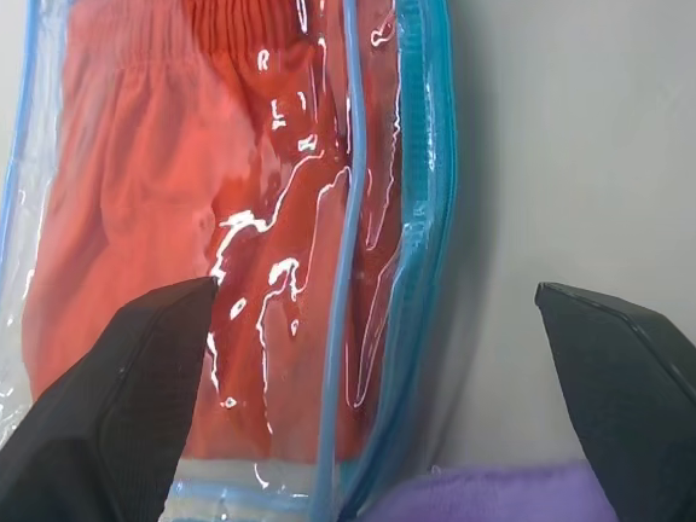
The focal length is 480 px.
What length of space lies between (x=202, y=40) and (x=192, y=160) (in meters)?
0.04

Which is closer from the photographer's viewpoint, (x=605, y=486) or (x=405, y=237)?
(x=605, y=486)

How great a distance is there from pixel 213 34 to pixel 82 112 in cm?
6.2

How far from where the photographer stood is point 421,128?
0.366 feet

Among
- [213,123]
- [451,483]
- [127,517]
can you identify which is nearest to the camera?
[127,517]

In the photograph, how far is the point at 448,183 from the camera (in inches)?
4.35

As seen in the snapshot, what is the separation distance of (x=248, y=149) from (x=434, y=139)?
56mm

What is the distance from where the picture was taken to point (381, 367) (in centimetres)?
10.9

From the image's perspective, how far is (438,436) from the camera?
0.12m

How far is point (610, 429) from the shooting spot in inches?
2.98

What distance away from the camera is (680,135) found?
10.7 cm

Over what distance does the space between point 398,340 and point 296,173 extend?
0.169 ft

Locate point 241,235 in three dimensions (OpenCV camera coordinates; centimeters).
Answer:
(-3.0, -0.7, 13.4)

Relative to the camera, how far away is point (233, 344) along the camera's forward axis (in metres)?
0.13

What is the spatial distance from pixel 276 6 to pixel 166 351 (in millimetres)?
116

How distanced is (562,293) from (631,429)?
0.03m

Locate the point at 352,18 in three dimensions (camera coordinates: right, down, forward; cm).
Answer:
(0.1, -6.1, 12.0)

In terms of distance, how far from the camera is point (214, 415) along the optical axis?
126 mm

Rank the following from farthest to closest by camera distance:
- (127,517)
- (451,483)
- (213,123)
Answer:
(213,123) → (451,483) → (127,517)

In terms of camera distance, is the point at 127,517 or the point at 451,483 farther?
the point at 451,483

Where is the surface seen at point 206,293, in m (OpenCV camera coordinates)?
(-0.028, 0.006, 0.093)

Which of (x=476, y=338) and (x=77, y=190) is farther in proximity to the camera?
(x=77, y=190)

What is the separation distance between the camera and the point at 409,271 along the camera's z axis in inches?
4.20
